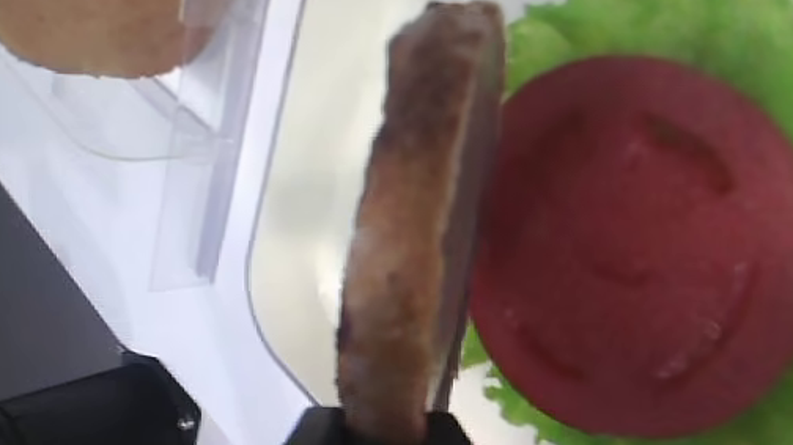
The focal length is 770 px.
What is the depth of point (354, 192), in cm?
26.5
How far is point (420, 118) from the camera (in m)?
0.093
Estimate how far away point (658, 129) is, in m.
0.153
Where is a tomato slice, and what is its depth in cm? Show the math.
Pixel: (645, 296)
Endpoints: (628, 434), (676, 63)
Span in pixels = sqrt((676 - 628)^2 + (434 - 63)^2) = 374 px
Physical span: about 7.7 cm
Depth = focal length * physical span / span in pixels = 770 * 7.7 / 374 = 15.9 cm
